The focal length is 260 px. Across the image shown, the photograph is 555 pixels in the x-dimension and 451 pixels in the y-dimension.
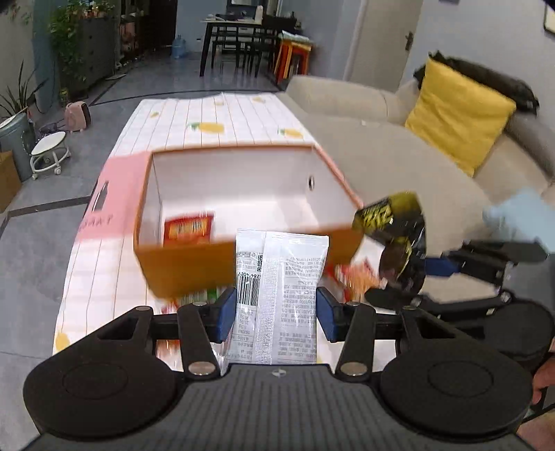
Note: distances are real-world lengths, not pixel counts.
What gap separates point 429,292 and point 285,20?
126.80 inches

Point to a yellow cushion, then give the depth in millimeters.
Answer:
[458, 115], 765 millimeters

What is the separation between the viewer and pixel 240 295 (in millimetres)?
149

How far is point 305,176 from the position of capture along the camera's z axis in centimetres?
49.6

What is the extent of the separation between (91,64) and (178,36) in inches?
88.36

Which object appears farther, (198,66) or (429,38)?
(198,66)

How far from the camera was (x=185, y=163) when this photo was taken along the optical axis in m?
0.41

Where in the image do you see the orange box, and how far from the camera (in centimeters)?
(180,271), 28.2 centimeters

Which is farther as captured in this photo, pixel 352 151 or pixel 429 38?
pixel 429 38

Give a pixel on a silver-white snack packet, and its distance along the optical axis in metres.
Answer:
(281, 288), 0.149 metres

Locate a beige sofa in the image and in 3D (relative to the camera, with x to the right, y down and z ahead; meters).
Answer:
(382, 146), at (0.346, -0.291, 0.788)

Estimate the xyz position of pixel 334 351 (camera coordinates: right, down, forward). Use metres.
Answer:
(0.073, 0.157, 0.313)

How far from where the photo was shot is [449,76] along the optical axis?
73.5 cm

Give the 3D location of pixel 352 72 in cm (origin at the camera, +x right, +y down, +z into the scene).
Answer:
(76.5, -166.7, 223.9)

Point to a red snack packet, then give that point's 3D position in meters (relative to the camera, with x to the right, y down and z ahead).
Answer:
[188, 229], at (-0.139, -0.005, 0.383)

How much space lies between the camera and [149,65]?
3122 millimetres

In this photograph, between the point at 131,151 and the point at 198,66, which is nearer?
the point at 131,151

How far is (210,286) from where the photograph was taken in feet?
1.05

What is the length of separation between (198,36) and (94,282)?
5024mm

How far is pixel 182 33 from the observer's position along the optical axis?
341.8 cm

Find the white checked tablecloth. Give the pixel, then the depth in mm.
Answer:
(222, 118), 756 mm

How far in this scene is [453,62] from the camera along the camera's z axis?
71.5 centimetres

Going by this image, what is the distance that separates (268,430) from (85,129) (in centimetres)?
220.2
